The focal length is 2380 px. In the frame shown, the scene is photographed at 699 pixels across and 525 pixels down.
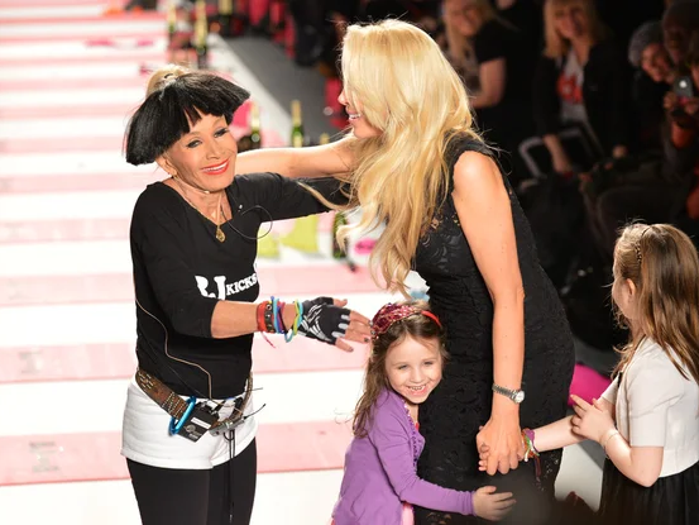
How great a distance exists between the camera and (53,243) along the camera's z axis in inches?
494

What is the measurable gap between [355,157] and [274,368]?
4209 mm

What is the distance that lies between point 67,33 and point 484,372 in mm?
18500

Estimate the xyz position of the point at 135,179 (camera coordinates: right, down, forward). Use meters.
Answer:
(-1.32, -0.51, 14.67)

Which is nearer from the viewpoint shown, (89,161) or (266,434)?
(266,434)

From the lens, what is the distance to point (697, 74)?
30.1 feet

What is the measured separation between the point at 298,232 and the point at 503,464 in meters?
7.41

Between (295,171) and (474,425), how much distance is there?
82 centimetres

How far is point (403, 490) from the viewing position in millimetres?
5160

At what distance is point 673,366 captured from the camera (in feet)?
15.9

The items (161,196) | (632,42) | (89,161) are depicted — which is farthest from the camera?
(89,161)

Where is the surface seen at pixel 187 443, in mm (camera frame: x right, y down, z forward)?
(-342, 382, 5028)

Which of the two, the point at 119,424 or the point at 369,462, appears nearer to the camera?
the point at 369,462

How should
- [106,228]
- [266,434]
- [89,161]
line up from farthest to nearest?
[89,161] > [106,228] > [266,434]

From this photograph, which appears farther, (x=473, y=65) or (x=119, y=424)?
(x=473, y=65)

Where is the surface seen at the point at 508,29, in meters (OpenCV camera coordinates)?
(0.84, -1.23, 12.53)

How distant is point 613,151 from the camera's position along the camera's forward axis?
35.2 ft

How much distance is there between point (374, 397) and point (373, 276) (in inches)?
13.4

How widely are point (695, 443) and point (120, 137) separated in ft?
39.2

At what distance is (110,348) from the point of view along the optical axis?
9854mm

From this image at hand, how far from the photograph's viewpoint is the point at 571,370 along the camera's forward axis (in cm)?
515

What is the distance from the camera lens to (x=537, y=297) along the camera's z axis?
4944 mm

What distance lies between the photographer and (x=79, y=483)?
765cm
